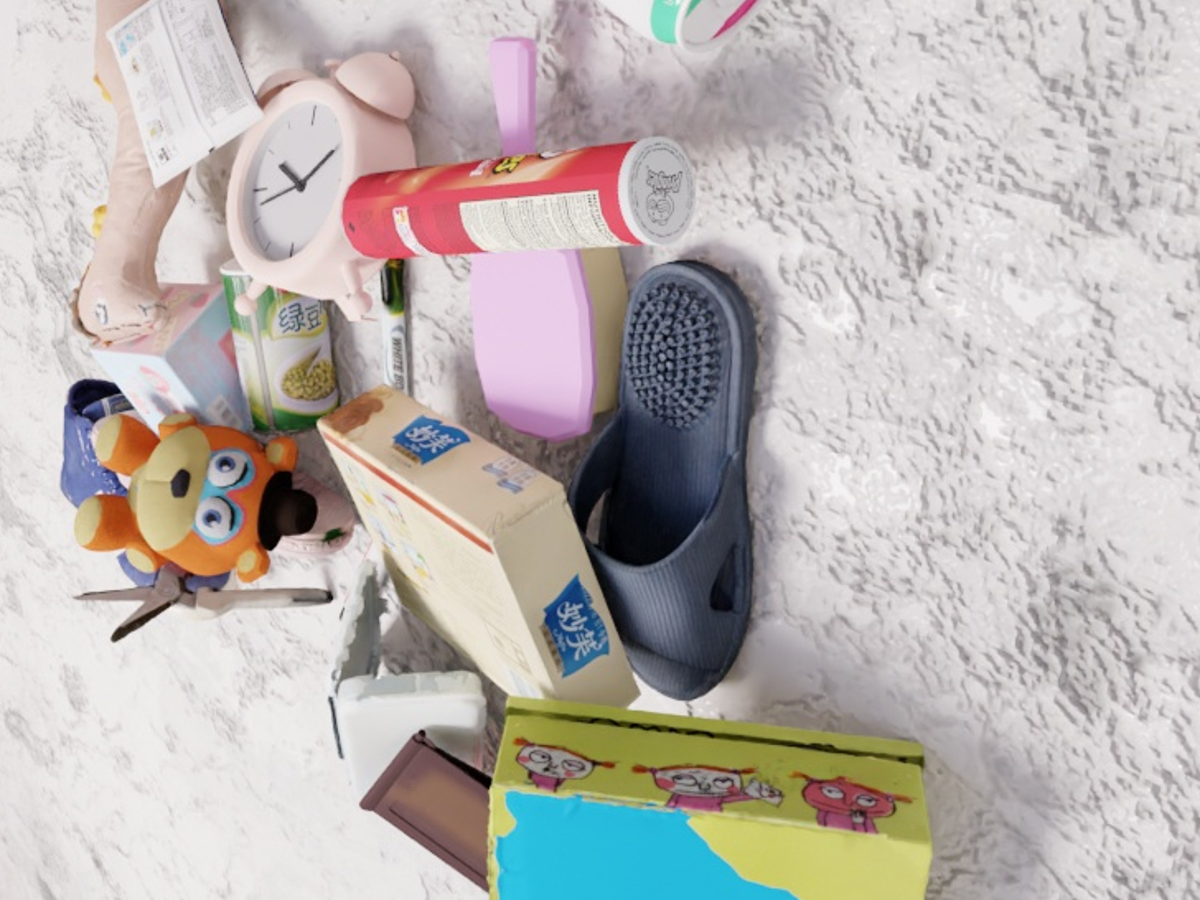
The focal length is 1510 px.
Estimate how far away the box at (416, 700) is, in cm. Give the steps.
Edge pixels: (367, 558), (367, 794)
Actual span across the line of sight ~ 15.7 cm
Span in the image = 794 - 558 = 236 px
Depth = focal length * actual span / span in the image = 1510 * 15.7 / 236 = 100.5 cm
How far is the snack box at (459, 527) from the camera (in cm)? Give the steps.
Edge pixels: (391, 388), (544, 698)
Actual span across the line of sight ~ 20.5 cm
Span in the image = sqrt((544 - 391)**2 + (698 - 388)**2) = 346 px
Depth = focal length * actual span / span in the image = 1510 * 20.5 / 346 = 89.5 cm
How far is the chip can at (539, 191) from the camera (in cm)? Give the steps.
Edge pixels: (344, 229), (695, 187)
Actual span across the line of sight ~ 18.7 cm
Span in the image = sqrt((695 - 344)**2 + (229 - 187)**2) = 354 px
Depth = focal length * actual span / span in the image = 1510 * 18.7 / 354 = 79.8 cm
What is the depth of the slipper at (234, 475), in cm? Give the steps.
Edge pixels: (77, 511), (355, 521)
Actual span across the line of sight ~ 20.9 cm
Span in the image = sqrt((355 - 77)**2 + (521 - 511)**2) = 278 px
Depth = focal length * actual span / span in the image = 1510 * 20.9 / 278 = 113.5 cm
